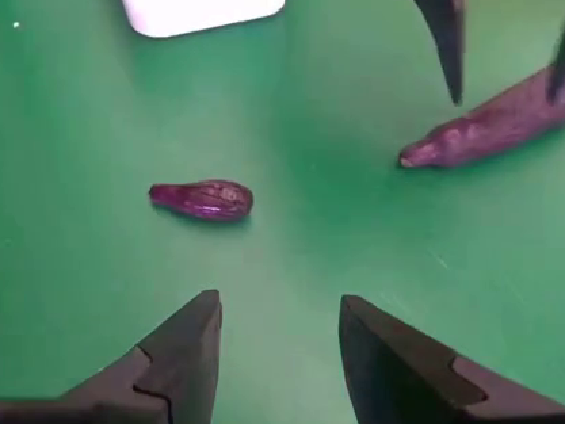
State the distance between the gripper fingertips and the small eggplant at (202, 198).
Approx. 14.9 centimetres
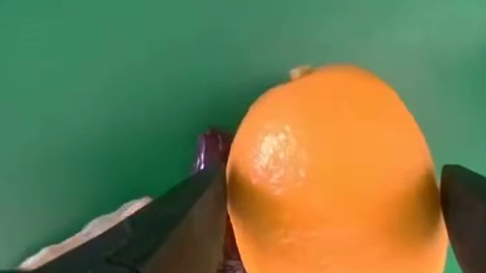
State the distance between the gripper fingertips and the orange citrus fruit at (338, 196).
Approx. 1.6 centimetres
